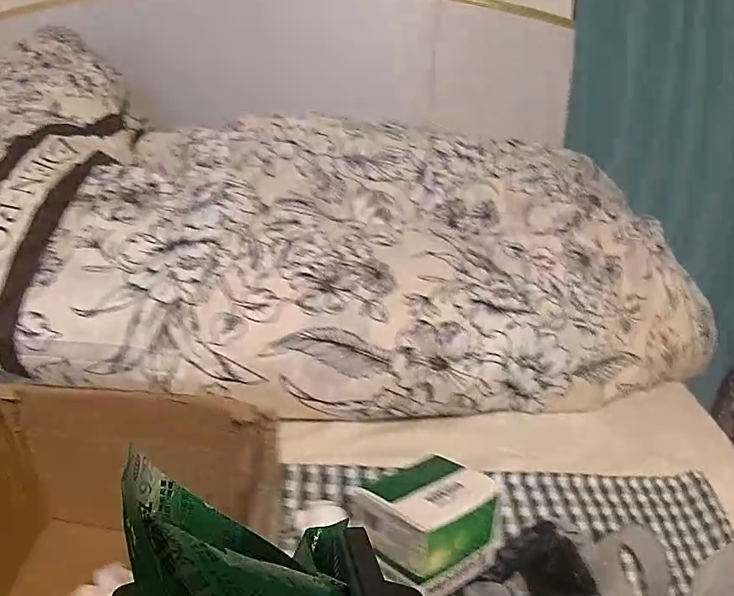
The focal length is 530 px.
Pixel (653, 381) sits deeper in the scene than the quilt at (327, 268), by 10.6 centimeters.
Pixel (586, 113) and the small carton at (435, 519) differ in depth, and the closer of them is the small carton at (435, 519).
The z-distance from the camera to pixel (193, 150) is 75.9 centimeters.
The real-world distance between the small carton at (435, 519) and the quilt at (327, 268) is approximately 30.6 centimeters.
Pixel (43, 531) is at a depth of 36.2 centimeters.
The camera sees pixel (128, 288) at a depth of 49.7 centimeters.
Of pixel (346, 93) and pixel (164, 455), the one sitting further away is pixel (346, 93).
